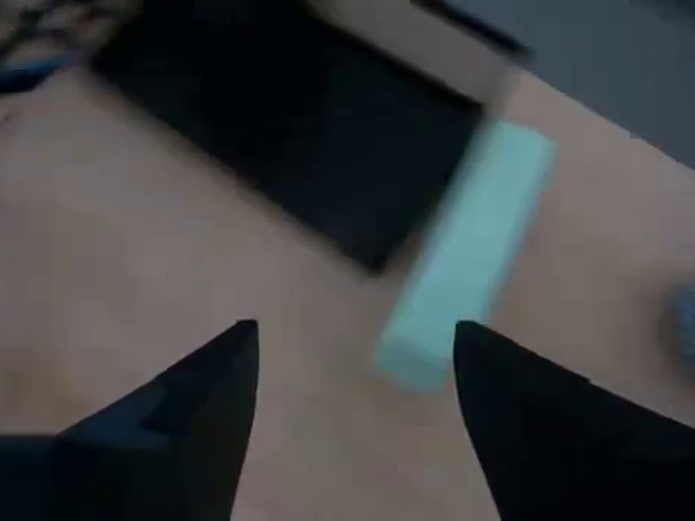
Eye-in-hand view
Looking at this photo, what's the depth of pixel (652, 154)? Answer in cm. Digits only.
42.3

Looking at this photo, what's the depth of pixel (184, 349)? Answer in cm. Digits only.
37.5

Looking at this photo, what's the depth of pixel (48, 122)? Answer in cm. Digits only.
43.3

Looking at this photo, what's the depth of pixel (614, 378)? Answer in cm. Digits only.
37.3

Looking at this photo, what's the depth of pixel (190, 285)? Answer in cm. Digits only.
39.0

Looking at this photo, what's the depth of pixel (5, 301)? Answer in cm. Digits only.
38.5

